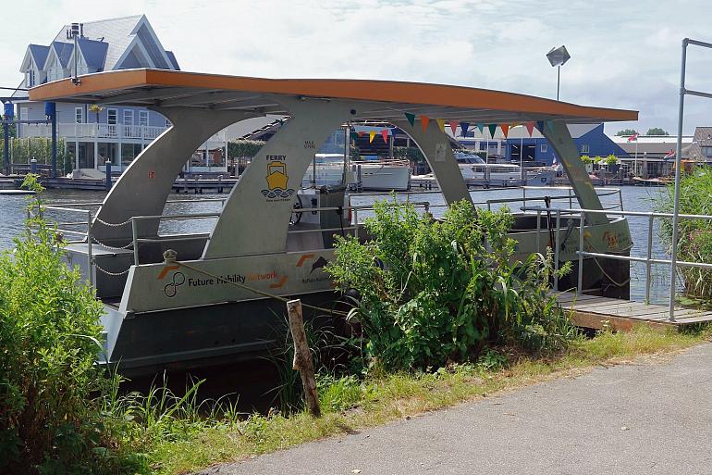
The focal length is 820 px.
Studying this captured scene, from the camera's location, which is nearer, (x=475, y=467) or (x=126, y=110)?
(x=475, y=467)

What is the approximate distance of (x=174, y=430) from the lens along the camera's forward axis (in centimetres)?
643

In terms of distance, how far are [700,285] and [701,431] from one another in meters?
5.54

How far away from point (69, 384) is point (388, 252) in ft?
13.1

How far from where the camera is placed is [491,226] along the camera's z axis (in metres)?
8.53

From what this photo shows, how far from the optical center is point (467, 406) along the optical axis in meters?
6.54

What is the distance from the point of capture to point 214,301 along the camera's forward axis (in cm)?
966

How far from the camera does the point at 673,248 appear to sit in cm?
881

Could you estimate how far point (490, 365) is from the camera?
768 centimetres

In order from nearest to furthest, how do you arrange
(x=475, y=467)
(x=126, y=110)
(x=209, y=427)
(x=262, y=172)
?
(x=475, y=467) < (x=209, y=427) < (x=262, y=172) < (x=126, y=110)

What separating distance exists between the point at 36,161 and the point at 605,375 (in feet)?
187

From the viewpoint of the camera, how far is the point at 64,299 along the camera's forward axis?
5.52m

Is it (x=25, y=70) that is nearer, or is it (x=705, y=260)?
(x=705, y=260)

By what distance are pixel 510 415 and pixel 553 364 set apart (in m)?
1.62

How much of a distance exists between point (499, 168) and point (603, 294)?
49426 mm

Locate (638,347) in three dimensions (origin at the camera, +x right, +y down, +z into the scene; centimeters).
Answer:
(283, 110, 823)

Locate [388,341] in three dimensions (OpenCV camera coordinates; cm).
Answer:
(33, 103, 819)

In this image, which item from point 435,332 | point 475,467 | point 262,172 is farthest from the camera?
point 262,172

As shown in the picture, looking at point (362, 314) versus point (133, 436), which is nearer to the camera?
point (133, 436)

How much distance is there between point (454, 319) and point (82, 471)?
158 inches

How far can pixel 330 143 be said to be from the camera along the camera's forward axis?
1344 centimetres

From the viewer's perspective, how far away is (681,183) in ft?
46.8

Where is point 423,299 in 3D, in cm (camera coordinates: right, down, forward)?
(67, 61, 809)
